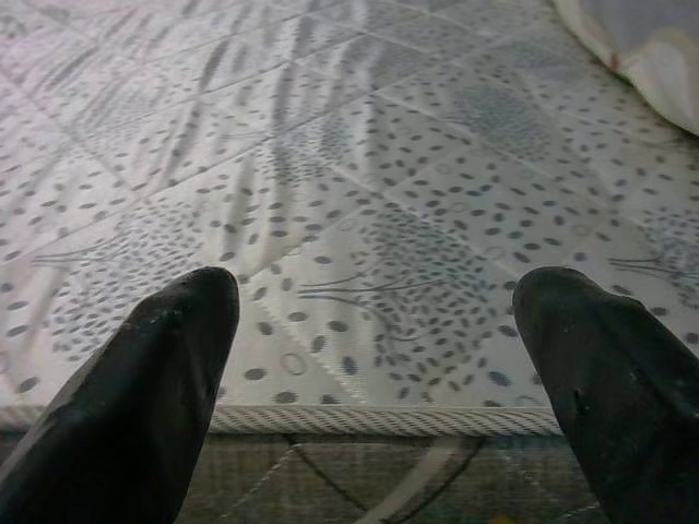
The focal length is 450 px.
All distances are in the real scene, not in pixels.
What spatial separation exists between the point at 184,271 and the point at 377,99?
209 millimetres

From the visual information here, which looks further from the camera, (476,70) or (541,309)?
(476,70)

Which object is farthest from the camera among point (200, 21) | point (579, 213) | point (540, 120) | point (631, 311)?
point (200, 21)

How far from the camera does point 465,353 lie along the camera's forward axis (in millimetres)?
187

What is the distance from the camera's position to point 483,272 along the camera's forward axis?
21.9 cm

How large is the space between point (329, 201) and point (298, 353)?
0.338 feet

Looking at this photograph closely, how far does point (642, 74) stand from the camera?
347 mm

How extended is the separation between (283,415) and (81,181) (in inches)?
8.50

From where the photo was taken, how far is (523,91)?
35.9 cm

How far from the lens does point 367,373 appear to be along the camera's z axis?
0.182 m

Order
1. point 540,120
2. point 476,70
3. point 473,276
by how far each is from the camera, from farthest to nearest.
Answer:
point 476,70, point 540,120, point 473,276

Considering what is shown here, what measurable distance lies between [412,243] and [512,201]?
0.071m

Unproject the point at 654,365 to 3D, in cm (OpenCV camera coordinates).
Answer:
(4.2, 1.4, 6.1)

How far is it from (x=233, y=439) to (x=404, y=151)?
8.09 inches

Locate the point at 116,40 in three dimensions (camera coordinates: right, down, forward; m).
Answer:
(-0.250, -0.234, 0.464)

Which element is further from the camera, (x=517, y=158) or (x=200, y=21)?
(x=200, y=21)

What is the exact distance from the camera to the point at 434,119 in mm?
324

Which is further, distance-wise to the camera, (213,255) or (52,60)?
(52,60)

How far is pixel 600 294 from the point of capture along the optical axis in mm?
79

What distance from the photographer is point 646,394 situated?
0.060 metres

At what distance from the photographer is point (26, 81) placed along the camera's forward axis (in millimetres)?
399

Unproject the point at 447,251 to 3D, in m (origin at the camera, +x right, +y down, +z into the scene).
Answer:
(0.048, -0.006, 0.230)

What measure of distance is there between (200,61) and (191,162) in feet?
0.569
